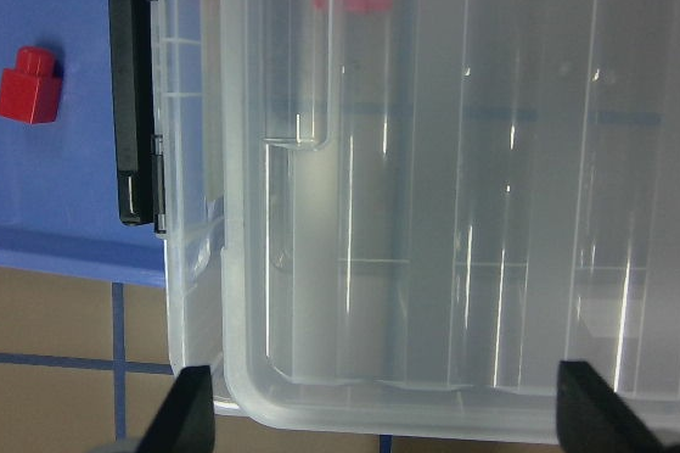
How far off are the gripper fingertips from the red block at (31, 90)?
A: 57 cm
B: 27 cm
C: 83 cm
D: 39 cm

D: 39 cm

